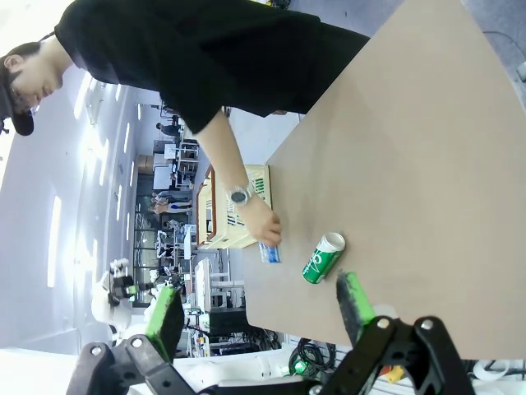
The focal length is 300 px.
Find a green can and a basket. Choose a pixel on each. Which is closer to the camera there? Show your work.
Green can: pixel (322, 257), depth ≈ 60.9 cm
Basket: pixel (223, 234), depth ≈ 92.6 cm
Comparison: 60.9 < 92.6
Closer: green can
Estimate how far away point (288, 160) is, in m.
0.893
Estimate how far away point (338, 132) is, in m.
0.643
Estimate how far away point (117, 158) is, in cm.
478.7
